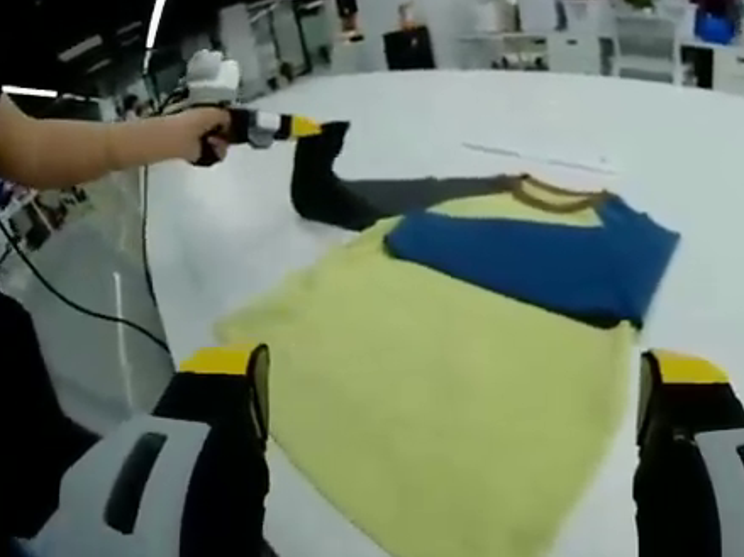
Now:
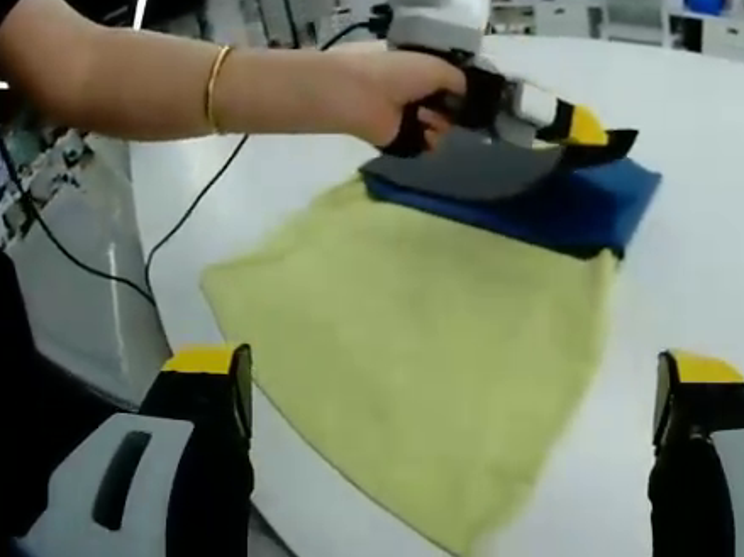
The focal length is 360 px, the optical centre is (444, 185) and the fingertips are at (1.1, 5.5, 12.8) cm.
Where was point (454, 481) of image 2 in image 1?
[472, 538]
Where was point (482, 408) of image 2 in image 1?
[500, 471]
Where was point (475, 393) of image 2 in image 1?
[494, 456]
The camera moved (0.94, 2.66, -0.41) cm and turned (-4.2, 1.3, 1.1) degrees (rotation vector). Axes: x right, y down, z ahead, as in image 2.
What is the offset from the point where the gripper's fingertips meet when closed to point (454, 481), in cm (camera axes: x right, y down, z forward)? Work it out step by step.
In image 1: (472, 538)
Lens distortion: too large to triangulate
Estimated depth ≈ 14.5 cm
Right of the camera ≈ 0.5 cm
Down from the camera ≈ 15.9 cm
Offset = (right, down, depth) − fingertips = (0.5, 15.9, 14.5) − (1.1, 5.5, 12.8) = (-0.6, 10.4, 1.7) cm
Would the fingertips close on that exact spot? no
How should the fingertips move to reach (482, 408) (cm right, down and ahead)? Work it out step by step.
In image 1: (500, 471)
Lens distortion: too large to triangulate
Estimated depth ≈ 18.3 cm
Right of the camera ≈ 2.2 cm
Down from the camera ≈ 13.3 cm
Offset = (right, down, depth) − fingertips = (2.2, 13.3, 18.3) − (1.1, 5.5, 12.8) = (1.1, 7.8, 5.5) cm
Would the fingertips close on that exact spot? no
